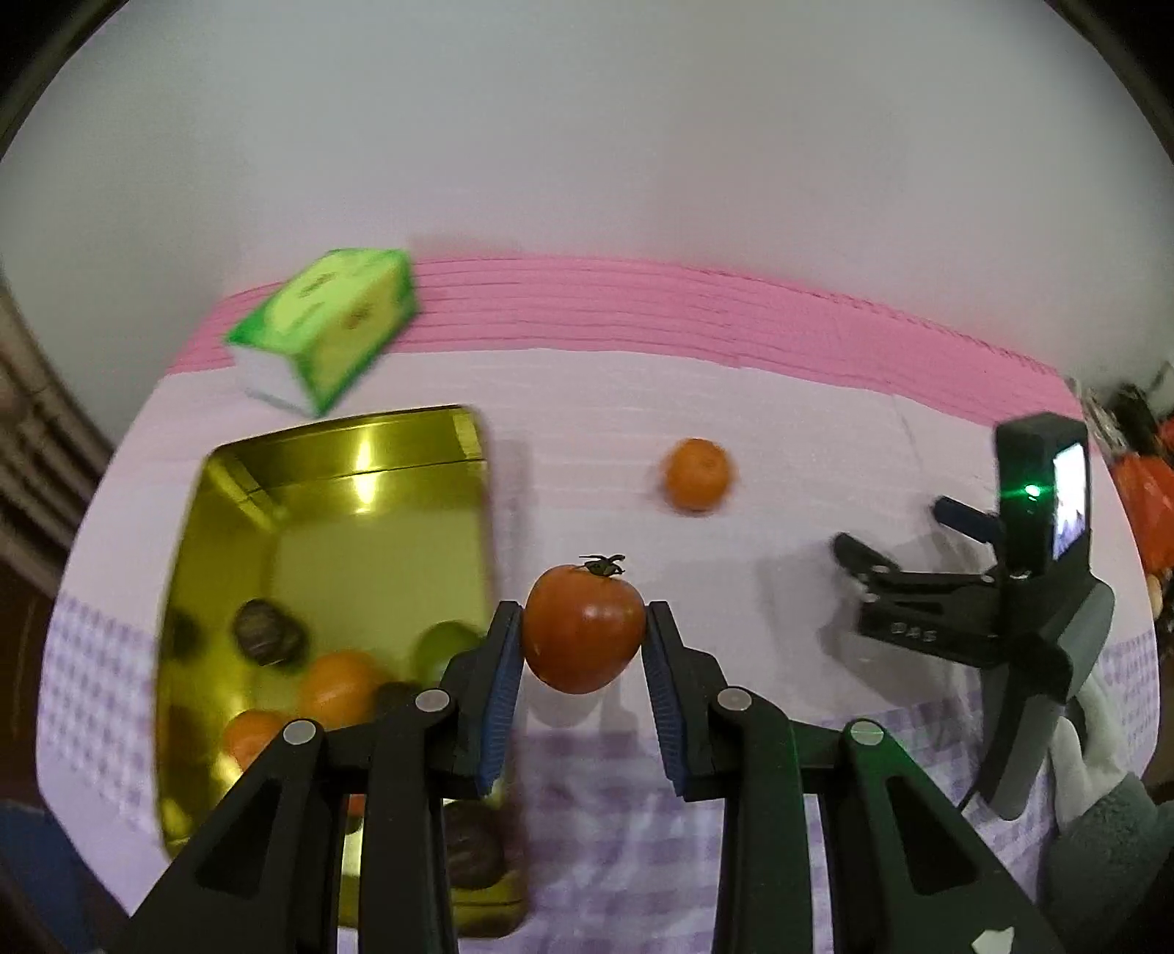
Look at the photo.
Operator: How wide is the loose orange where the fingers would close on it?
Robot: 4.0 centimeters
Operator: What's the distance to the red tomato from the camera position?
Robot: 10.4 centimeters
Operator: Quick one: the green tissue pack or the gold tin, which is farther out from the camera?
Robot: The green tissue pack
